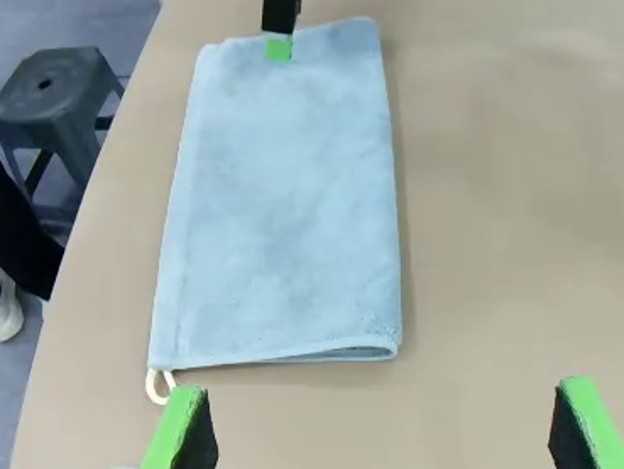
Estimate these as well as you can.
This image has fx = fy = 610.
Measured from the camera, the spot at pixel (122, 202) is 49.3 centimetres away.
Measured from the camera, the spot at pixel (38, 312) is 150.4 centimetres away.
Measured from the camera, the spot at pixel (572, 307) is 39.4 centimetres away.
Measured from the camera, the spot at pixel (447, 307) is 40.6 centimetres away.
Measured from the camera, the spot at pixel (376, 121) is 51.2 centimetres away.
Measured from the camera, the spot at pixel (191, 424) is 12.3 centimetres away.
